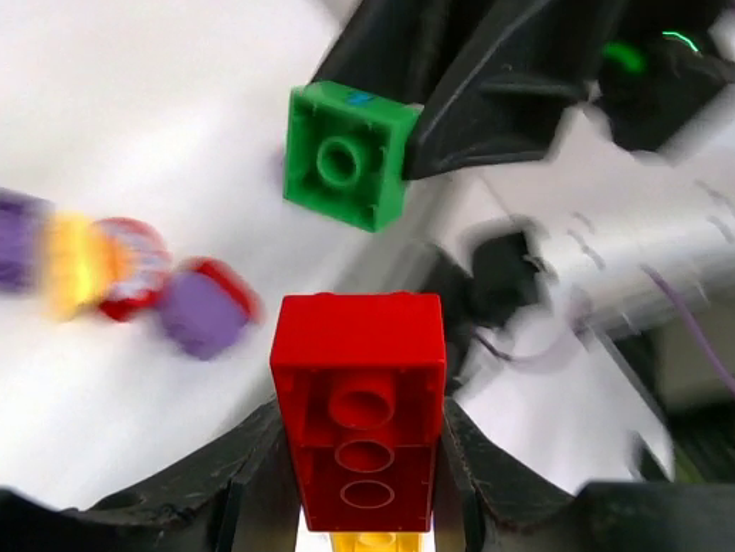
Question: Would the purple brick at (202, 319) need a longer hook than the green brick at (348, 135) to pull it in to the camera?
Answer: Yes.

Question: If you're looking at the green brick at (348, 135) in the image and want to look at the purple brick at (202, 319) next, which way do you shift your gaze, right or left?
Answer: Left.

Question: Scanning the photo from the right edge inward, does the green brick at (348, 135) show up later than the purple brick at (202, 319)?
Answer: No.

Question: A caption banner slides in from one edge of the photo. From which edge, bottom or top, must it come to cover the green brick at (348, 135) before the purple brick at (202, 319)?
Answer: Top.

